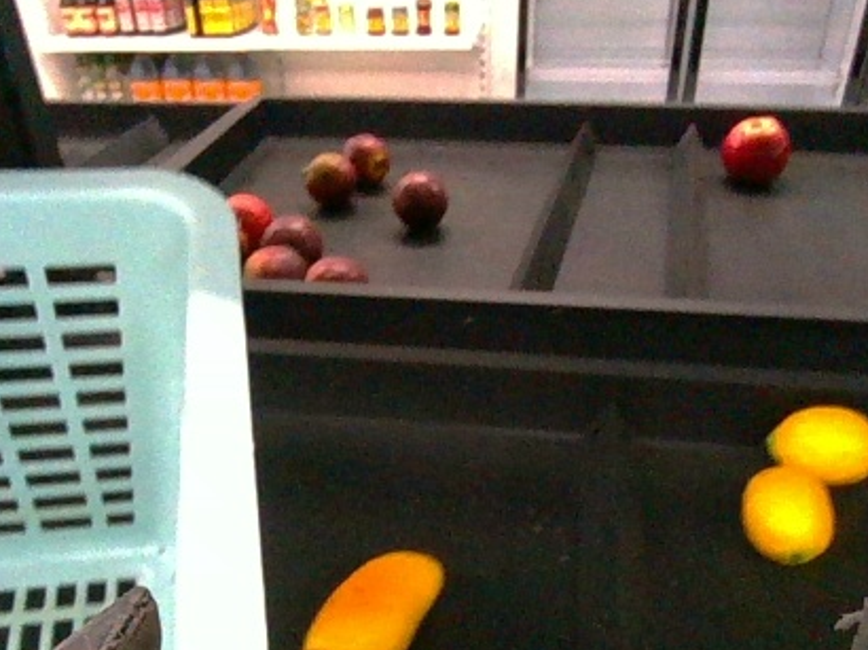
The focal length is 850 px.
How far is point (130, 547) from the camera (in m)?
0.413
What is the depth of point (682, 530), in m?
0.685
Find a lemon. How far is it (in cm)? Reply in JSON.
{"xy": [786, 500], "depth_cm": 65.1}
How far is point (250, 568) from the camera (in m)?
0.202
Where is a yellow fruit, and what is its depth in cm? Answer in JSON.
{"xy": [828, 441], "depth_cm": 69.8}
